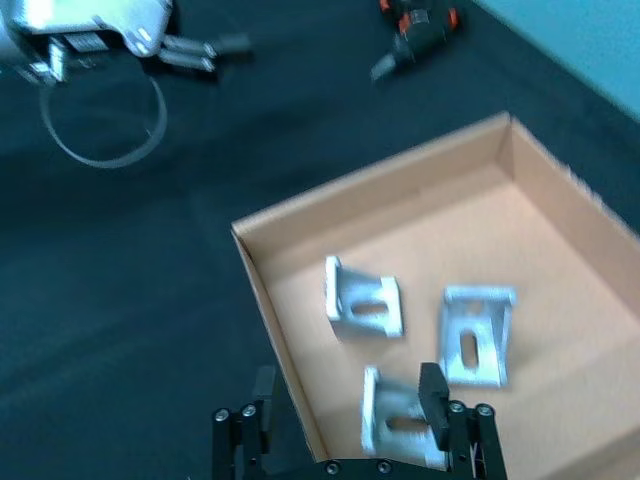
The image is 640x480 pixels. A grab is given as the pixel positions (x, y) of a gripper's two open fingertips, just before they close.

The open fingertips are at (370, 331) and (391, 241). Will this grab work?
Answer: No

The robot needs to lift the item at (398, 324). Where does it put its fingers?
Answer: [[348, 262], [348, 348]]

